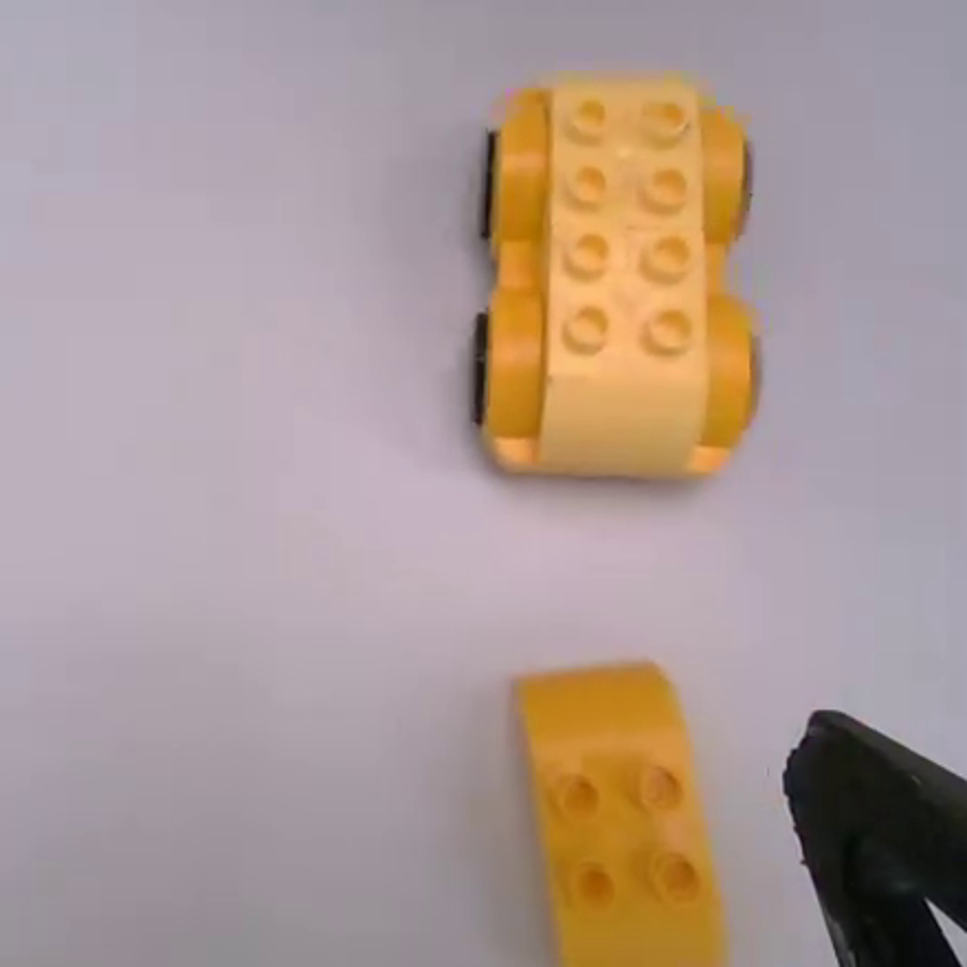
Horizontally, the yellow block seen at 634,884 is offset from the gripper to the right.
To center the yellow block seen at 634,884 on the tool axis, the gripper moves 0.051 m right and 0.076 m down.
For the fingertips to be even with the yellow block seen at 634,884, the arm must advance 0.041 m.
